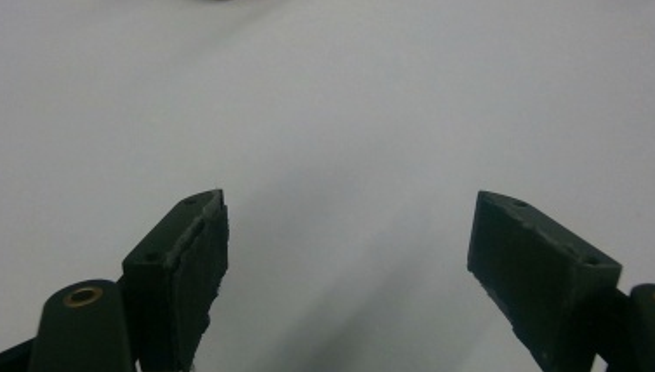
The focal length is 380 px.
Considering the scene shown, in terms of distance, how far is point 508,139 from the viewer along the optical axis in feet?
0.639

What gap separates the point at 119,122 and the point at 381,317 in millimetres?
160

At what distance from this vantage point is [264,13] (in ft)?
0.793

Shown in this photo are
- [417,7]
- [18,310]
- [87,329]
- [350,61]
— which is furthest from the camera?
[417,7]

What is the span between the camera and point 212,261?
0.297 feet

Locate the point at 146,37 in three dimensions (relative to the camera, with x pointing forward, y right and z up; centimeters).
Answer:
(22.6, -11.0, 9.0)

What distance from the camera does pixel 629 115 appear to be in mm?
206

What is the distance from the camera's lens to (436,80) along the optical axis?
21.5cm

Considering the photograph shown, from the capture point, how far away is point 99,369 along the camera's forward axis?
50 millimetres

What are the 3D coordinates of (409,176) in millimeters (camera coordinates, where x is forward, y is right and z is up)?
(180, 39, 4)

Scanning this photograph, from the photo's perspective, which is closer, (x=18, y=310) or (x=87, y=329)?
(x=87, y=329)

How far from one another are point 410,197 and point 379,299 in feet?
0.165

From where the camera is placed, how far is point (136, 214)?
6.47 inches

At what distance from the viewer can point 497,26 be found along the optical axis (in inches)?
9.55

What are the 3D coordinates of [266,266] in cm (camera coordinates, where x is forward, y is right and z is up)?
(15.4, -2.5, -3.3)

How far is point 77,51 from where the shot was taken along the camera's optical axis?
218 millimetres

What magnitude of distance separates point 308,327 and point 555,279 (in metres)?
0.093

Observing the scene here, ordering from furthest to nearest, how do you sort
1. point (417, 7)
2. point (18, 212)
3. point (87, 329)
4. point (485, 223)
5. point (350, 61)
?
point (417, 7), point (350, 61), point (18, 212), point (485, 223), point (87, 329)

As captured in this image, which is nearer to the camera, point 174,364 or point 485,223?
point 174,364

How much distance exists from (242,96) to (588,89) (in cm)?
19.3

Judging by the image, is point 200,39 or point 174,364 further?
point 200,39

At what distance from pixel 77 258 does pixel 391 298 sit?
0.131m

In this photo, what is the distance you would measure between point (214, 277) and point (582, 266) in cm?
7.8
